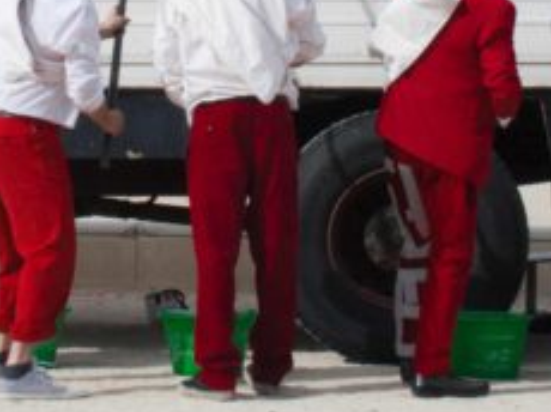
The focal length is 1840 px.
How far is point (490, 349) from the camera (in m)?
6.488
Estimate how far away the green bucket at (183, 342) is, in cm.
637.1
